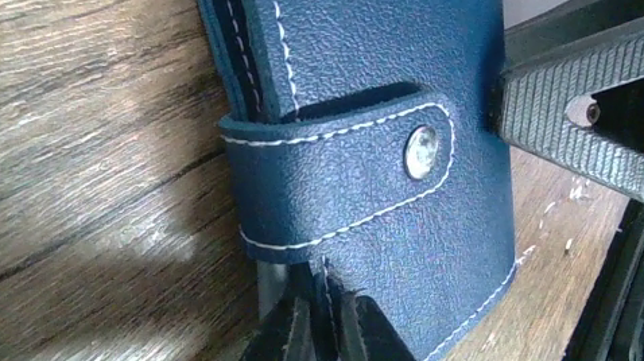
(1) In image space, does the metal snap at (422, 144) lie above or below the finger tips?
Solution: above
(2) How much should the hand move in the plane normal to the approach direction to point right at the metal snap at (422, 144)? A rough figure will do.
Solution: 0.02 m to the right; 0.03 m up
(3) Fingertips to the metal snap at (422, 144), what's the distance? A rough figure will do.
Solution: 0.04 m
